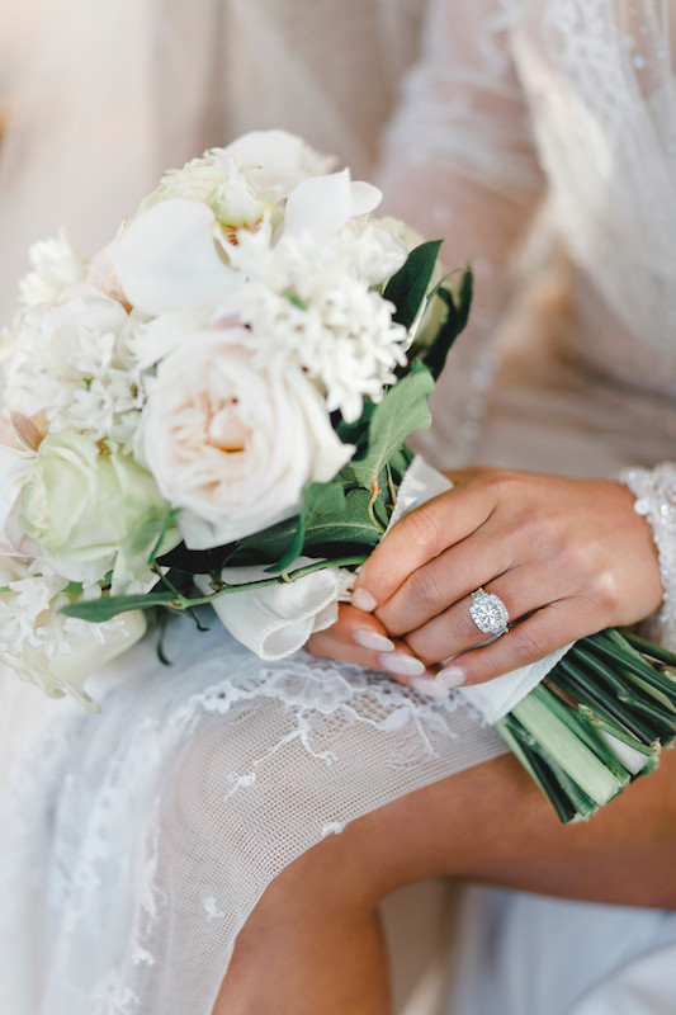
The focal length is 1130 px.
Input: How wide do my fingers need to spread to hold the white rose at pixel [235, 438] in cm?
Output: 8.9 cm or so.
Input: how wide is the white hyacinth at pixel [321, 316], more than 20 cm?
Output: No.
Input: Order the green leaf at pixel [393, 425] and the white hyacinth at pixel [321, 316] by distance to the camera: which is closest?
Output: the white hyacinth
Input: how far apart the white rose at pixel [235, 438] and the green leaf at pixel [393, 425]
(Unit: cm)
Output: My estimate is 9.7 cm.
